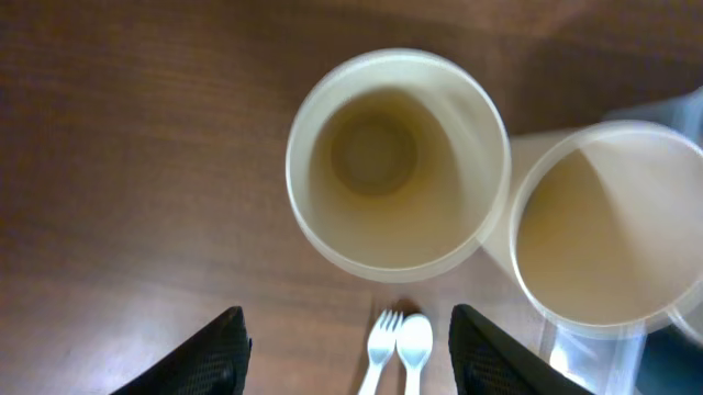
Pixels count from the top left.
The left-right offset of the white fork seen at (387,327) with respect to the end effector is 1.3 in right.
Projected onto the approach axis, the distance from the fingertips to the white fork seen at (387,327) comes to 6.9 in.
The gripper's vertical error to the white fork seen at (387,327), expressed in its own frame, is 7.2 in down.
